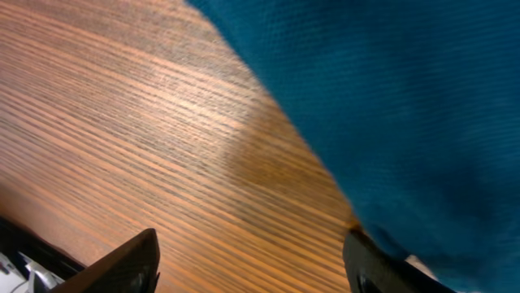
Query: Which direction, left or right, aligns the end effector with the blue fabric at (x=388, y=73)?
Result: Right
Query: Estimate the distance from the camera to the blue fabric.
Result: About 0.061 metres
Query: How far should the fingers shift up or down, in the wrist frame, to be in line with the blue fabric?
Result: 0.061 metres up
